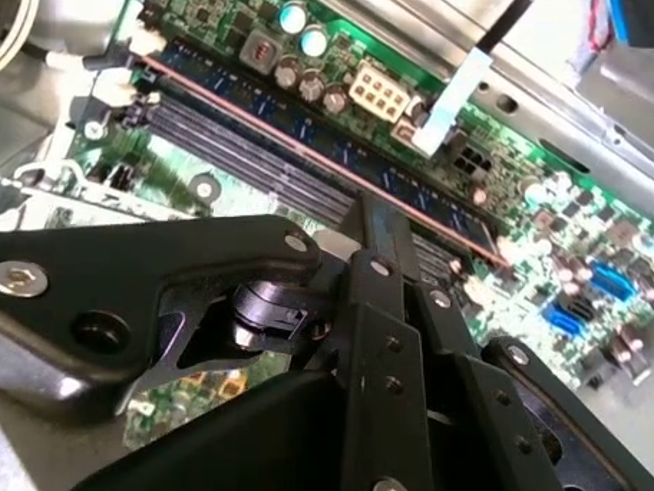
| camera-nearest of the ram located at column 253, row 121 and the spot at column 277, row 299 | spot at column 277, row 299 |
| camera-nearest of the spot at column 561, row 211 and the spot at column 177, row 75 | spot at column 177, row 75 |
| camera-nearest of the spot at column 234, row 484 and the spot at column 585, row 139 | spot at column 234, row 484 |
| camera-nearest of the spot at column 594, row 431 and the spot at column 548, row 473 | spot at column 548, row 473 |
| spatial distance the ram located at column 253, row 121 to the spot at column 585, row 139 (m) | 0.130 |
